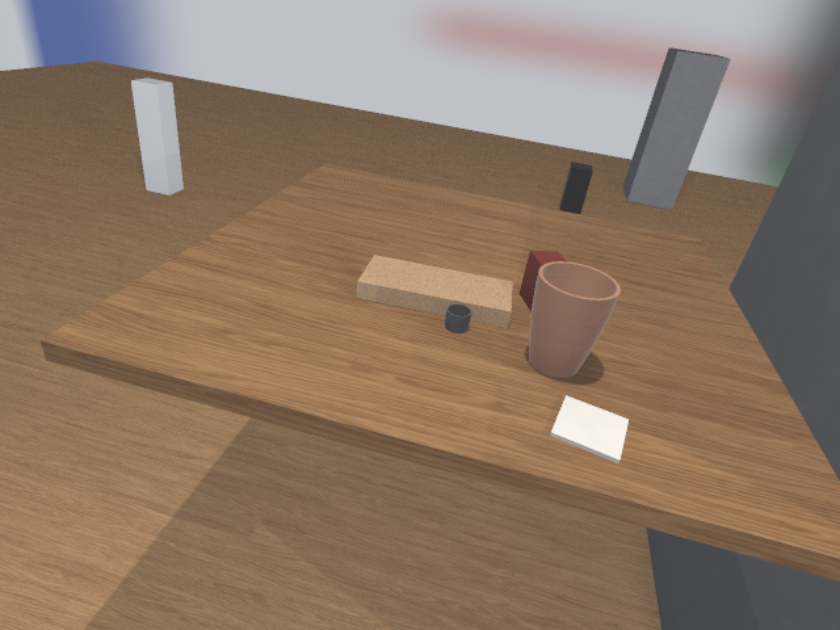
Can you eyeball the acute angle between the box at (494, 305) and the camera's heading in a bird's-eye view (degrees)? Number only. 84
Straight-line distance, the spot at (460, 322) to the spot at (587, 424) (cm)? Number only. 20
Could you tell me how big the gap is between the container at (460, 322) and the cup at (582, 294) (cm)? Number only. 8
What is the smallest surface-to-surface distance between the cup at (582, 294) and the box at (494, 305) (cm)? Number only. 5
